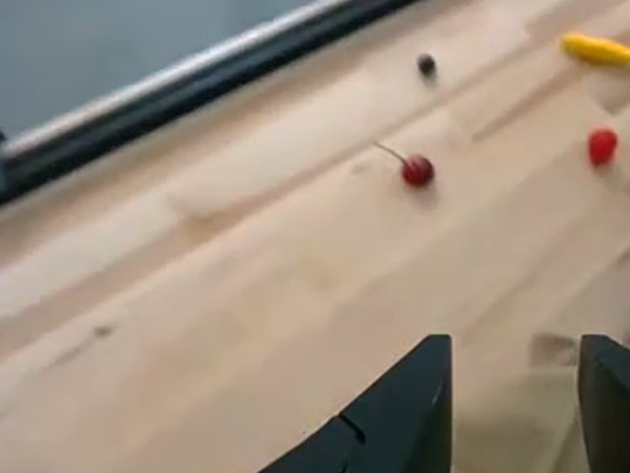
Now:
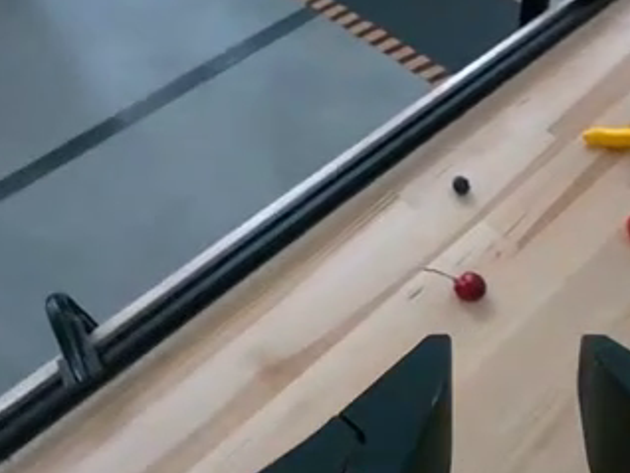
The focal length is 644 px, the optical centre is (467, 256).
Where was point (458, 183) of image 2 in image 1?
[424, 62]
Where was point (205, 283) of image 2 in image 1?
[135, 116]
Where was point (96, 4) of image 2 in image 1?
out of view
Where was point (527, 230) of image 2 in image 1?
[487, 125]
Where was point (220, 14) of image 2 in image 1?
out of view
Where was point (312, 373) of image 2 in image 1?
[240, 230]
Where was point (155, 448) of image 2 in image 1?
[60, 279]
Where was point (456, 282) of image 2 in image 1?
[406, 164]
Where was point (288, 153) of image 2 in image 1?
[245, 4]
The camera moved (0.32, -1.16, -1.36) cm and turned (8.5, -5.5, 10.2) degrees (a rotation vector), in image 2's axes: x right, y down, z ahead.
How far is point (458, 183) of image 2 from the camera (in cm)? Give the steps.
In image 1: (424, 62)
Lens distortion: small
With the camera's turn undone = (424, 62) rotated by (-8.5, 5.5, -10.2) degrees = (462, 167)
Shift in y = 167 - 183 = -16 px
Pixels from centre = 167 - 256 = -89 px
Depth = (focal length * move down - pixels from centre * move ahead) / shift = (644 * (-1.16) - (-89) * (-1.36)) / (-16) = (-747.04 - 121.04) / (-16) = -868.08 / (-16) = 54.3 cm
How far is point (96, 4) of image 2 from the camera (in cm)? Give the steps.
In image 1: out of view, so can't triangulate
Estimated depth ≈ 212.6 cm
